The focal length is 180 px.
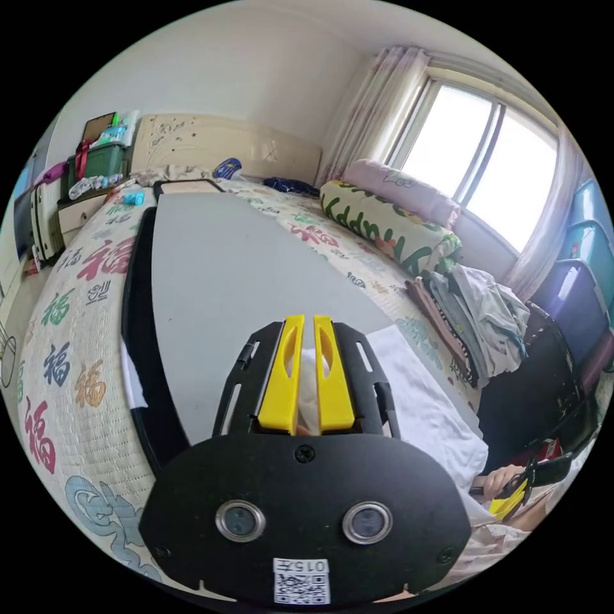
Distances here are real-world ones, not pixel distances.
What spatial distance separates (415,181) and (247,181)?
2.220 meters

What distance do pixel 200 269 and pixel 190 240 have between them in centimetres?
23.7

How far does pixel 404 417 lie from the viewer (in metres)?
0.353

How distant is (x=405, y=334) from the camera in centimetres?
66.5

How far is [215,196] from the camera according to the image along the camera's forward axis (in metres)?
1.225

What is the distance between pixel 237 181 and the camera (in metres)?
2.013

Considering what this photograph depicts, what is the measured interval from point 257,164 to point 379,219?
231.8 cm

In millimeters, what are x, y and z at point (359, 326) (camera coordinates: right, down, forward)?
(164, 43, 572)

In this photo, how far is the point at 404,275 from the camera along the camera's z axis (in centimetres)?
123.5

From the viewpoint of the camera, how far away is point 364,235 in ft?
5.200

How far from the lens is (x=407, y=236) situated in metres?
1.252

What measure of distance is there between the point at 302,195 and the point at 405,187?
1687 millimetres

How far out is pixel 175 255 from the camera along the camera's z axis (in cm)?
51.7

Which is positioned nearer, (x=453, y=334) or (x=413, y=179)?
(x=453, y=334)

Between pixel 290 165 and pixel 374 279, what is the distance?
3.031 m

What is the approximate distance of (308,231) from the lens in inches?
44.33

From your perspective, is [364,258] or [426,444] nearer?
[426,444]

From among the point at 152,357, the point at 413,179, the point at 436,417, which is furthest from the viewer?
the point at 413,179

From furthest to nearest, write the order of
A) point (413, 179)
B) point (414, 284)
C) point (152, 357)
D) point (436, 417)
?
point (413, 179) → point (414, 284) → point (436, 417) → point (152, 357)

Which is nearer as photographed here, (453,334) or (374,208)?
(453,334)

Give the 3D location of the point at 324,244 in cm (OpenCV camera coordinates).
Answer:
(9.5, -41.7, 104.4)

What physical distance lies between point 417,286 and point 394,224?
27.62 inches

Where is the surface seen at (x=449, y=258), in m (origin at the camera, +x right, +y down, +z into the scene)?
(1.148, -0.443, 1.155)
